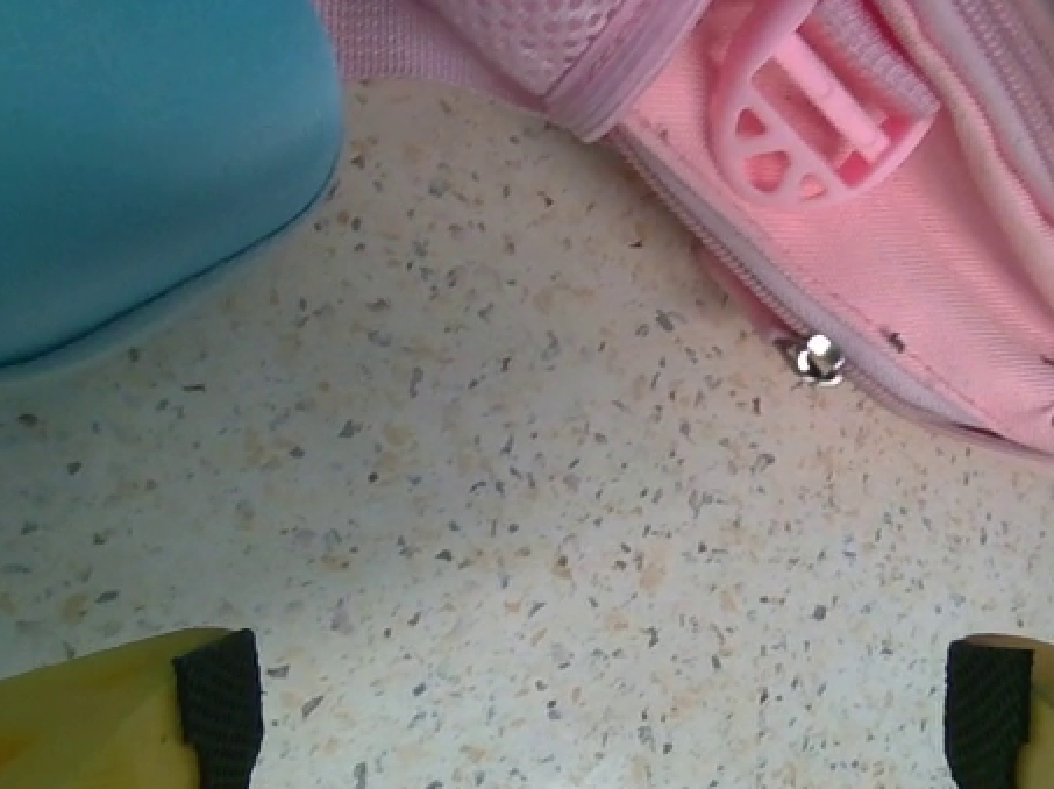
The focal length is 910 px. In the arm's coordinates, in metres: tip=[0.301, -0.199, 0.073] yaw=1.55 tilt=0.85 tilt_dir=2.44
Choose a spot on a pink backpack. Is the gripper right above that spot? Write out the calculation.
Pink backpack: at (829, 5)
Going straight down, the gripper lands at: (373, 610)
Error right in the picture: about 0.041 m
Error up in the picture: about 0.087 m
Picture right, in the arm's axes = (cos(yaw), sin(yaw)) = (cos(1.55), sin(1.55)) = (0.021, 1.000)
Picture up, in the arm's axes = (-sin(yaw), cos(yaw)) = (-1.000, 0.021)
Move = error right * picture right + error up * picture up = 0.041 * (0.021, 1.000) + 0.087 * (-1.000, 0.021) = (-0.086, 0.043) m
New position = tip + move = (0.301, -0.199) + (-0.086, 0.043) = (0.215, -0.156) m
Distance to move = sqrt((-0.086)^2 + 0.043^2) = 0.096 m
Lined up (within 0.02 m)? 0.096 >= 0.02, so no
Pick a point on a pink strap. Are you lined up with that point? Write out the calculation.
Pink strap: at (389, 36)
Going straight down, the gripper lands at: (373, 610)
Error right in the picture: about -0.003 m
Error up in the picture: about 0.093 m
Picture right, in the arm's axes = (cos(yaw), sin(yaw)) = (cos(1.55), sin(1.55)) = (0.021, 1.000)
Picture up, in the arm's axes = (-sin(yaw), cos(yaw)) = (-1.000, 0.021)
Move = error right * picture right + error up * picture up = -0.003 * (0.021, 1.000) + 0.093 * (-1.000, 0.021) = (-0.093, -0.001) m
New position = tip + move = (0.301, -0.199) + (-0.093, -0.001) = (0.208, -0.200) m
Distance to move = sqrt((-0.093)^2 + (-0.001)^2) = 0.093 m
Lined up (within 0.02 m)? 0.093 >= 0.02, so no
